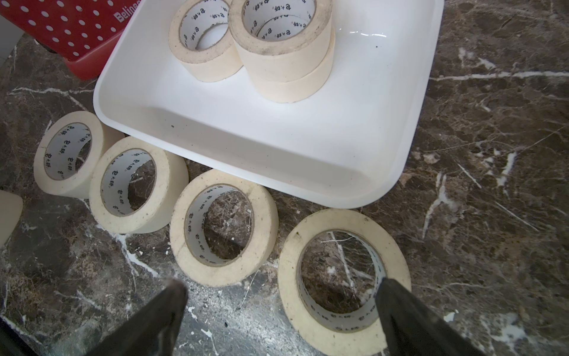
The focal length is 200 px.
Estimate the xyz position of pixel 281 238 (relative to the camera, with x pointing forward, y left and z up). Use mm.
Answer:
(233, 2, -67)

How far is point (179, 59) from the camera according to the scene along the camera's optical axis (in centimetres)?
27.4

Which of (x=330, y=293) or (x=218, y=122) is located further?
(x=218, y=122)

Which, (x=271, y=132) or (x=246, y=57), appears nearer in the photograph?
(x=246, y=57)

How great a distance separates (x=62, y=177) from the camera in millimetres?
287

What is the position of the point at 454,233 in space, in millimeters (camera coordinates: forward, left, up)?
(203, -175, -54)

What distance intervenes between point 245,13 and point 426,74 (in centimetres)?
19.4

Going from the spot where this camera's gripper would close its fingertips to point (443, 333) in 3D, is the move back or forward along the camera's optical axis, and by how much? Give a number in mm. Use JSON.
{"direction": "back", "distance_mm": 32}

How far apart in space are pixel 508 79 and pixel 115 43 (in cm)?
53.8

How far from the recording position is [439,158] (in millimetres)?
222

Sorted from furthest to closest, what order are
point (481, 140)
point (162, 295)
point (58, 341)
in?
1. point (58, 341)
2. point (481, 140)
3. point (162, 295)

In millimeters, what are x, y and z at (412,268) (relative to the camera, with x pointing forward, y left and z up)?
(203, -131, -87)

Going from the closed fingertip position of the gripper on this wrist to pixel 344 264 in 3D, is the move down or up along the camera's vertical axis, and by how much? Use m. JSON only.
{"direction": "down", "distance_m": 0.037}

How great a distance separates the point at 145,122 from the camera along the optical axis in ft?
0.908

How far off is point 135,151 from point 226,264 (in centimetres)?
18.8

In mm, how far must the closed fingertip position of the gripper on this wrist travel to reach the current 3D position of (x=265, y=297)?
148

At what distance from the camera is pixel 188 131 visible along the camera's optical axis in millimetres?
288

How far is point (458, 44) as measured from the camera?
24.8 centimetres

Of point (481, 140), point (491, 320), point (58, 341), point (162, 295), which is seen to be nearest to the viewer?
point (162, 295)

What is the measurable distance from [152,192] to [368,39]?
0.329 meters

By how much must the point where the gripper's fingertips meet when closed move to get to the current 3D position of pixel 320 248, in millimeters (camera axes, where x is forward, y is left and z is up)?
(128, -40, -24)

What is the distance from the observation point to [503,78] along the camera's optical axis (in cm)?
22.9

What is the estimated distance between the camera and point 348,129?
24.5 centimetres

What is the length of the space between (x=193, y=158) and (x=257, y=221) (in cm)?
8.6

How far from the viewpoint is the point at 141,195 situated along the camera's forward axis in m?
0.280

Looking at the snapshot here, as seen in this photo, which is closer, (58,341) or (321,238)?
(321,238)

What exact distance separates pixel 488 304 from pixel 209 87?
1.315 feet
